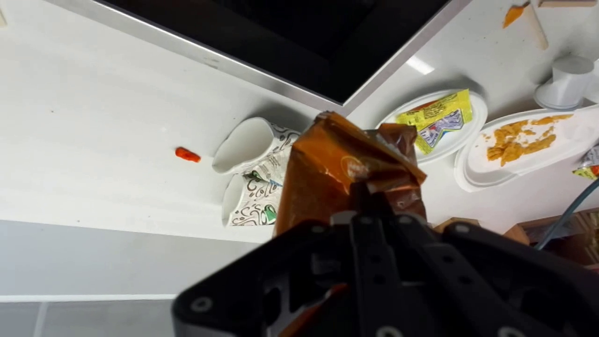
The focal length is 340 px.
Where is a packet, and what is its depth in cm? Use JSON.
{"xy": [313, 187], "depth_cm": 16.7}
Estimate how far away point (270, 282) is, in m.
0.097
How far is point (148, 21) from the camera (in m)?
0.264
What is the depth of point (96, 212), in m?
0.469
